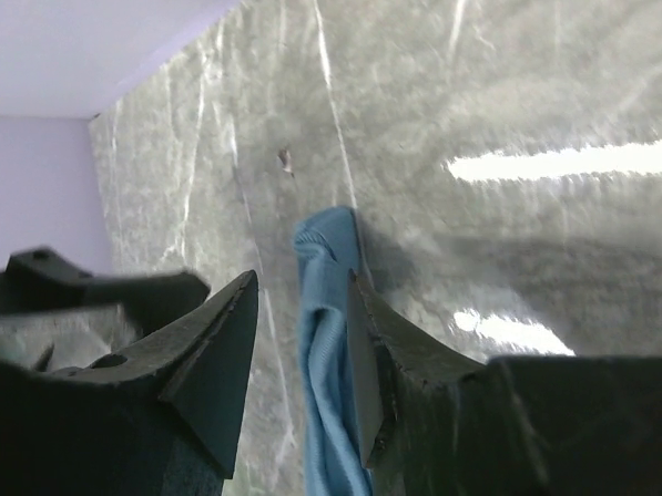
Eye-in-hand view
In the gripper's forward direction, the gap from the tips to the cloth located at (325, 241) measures 0.03 m.
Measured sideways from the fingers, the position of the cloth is 0.01 m right.
